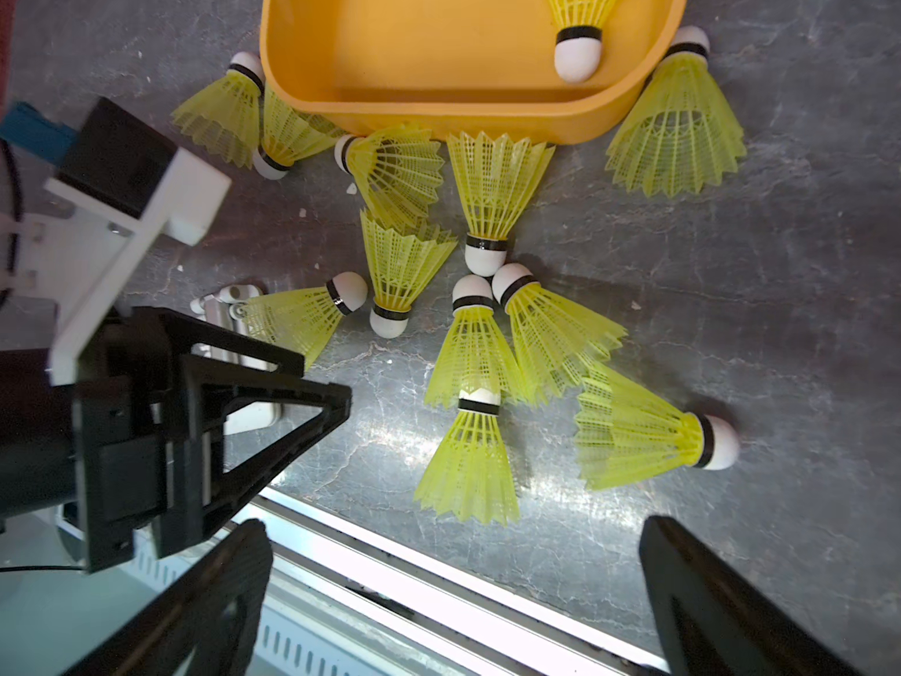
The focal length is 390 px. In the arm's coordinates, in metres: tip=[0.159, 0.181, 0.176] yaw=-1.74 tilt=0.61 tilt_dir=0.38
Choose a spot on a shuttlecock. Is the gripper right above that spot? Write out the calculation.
Shuttlecock: at (675, 146)
Spot straight below the gripper: (544, 416)
Gap right in the picture ≈ 0.071 m
Gap up in the picture ≈ 0.140 m
Picture right, in the arm's axes = (cos(yaw), sin(yaw)) = (cos(-1.74), sin(-1.74)) = (-0.168, -0.986)
Picture up, in the arm's axes = (-sin(yaw), cos(yaw)) = (0.986, -0.168)
Move = gap right * picture right + gap up * picture up = 0.071 * (-0.168, -0.986) + 0.140 * (0.986, -0.168) = (0.126, -0.094) m
New position = tip + move = (0.159, 0.181) + (0.126, -0.094) = (0.285, 0.087) m
Length of the move = sqrt(0.126^2 + (-0.094)^2) = 0.157 m
Lined up (within 0.02 m)? 0.157 >= 0.02, so no
